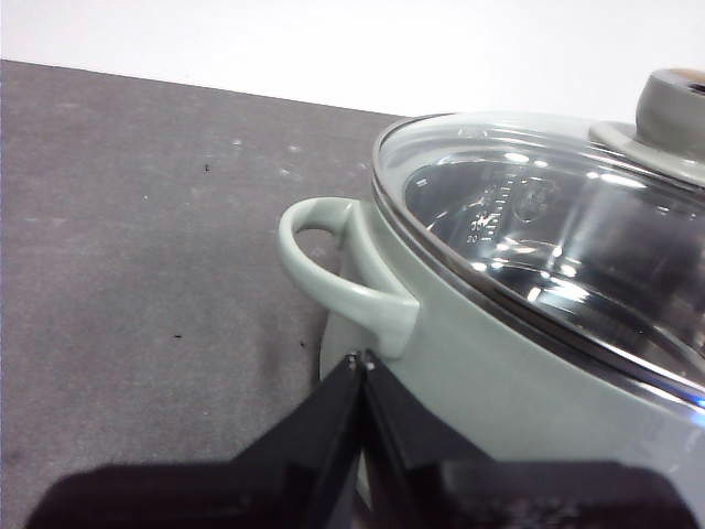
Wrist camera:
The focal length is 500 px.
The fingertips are 0.124 m off the table.
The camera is 0.217 m above the table.
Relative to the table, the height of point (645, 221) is 0.114 m.
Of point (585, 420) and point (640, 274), point (585, 420) is higher.
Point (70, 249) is 0.000 m above the table.
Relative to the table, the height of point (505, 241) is 0.081 m.
